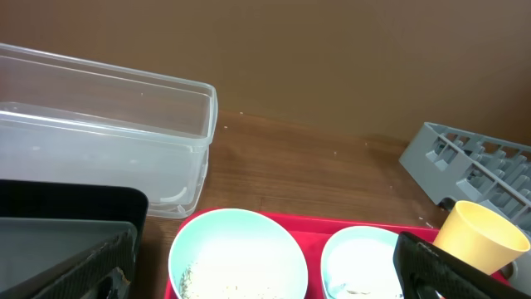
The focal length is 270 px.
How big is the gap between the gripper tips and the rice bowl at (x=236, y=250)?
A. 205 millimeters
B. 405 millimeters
A. 205 millimeters

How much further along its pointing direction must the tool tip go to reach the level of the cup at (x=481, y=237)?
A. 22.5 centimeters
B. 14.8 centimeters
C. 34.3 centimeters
B. 14.8 centimeters

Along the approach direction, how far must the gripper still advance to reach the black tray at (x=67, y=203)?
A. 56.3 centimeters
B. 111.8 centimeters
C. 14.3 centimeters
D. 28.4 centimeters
C. 14.3 centimeters

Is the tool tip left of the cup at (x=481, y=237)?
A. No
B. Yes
B. Yes

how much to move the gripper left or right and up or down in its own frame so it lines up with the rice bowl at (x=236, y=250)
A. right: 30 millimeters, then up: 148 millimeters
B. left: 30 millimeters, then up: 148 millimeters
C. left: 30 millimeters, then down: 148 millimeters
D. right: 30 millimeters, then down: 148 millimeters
C. left: 30 millimeters, then down: 148 millimeters

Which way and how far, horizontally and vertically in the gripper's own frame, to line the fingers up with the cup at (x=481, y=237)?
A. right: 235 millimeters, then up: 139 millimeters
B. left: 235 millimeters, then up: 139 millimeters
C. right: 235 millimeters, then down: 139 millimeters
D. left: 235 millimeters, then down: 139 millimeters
C. right: 235 millimeters, then down: 139 millimeters

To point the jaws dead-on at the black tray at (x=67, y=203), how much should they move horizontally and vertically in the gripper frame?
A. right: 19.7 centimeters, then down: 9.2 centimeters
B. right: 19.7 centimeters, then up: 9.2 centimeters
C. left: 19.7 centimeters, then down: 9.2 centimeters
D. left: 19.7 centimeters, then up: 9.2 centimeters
C. left: 19.7 centimeters, then down: 9.2 centimeters

